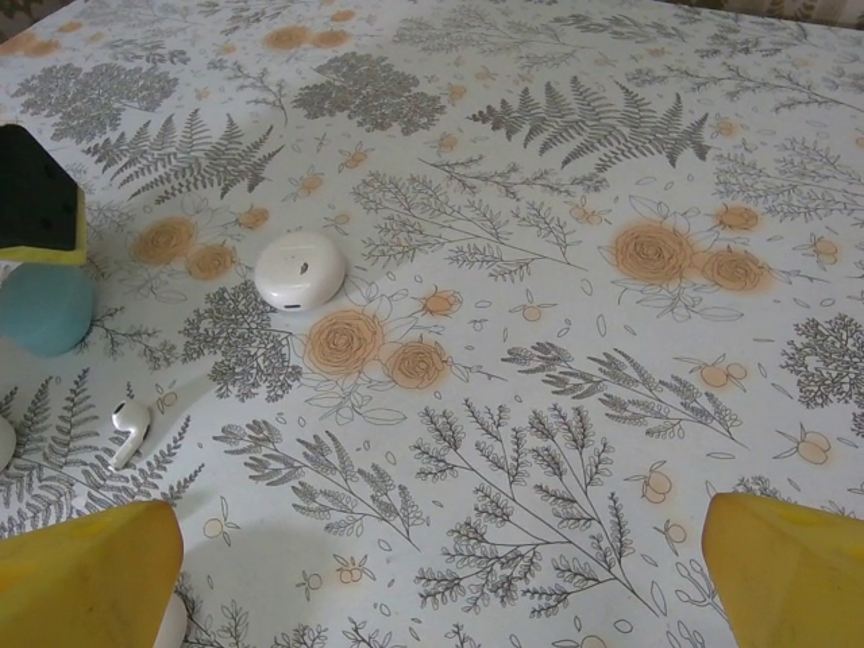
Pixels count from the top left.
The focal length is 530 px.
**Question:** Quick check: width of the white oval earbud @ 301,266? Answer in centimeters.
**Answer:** 4.7

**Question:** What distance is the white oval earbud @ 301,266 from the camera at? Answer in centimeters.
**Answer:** 27.8

